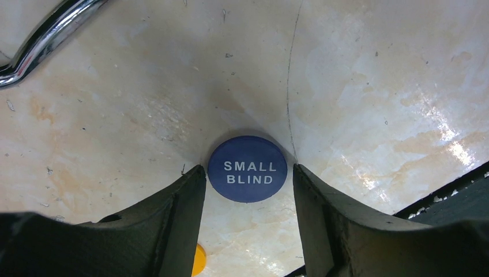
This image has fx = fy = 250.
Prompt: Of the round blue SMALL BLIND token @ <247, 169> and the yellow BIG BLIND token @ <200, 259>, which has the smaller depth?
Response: The round blue SMALL BLIND token

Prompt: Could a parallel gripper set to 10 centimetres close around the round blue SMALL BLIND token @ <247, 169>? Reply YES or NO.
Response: YES

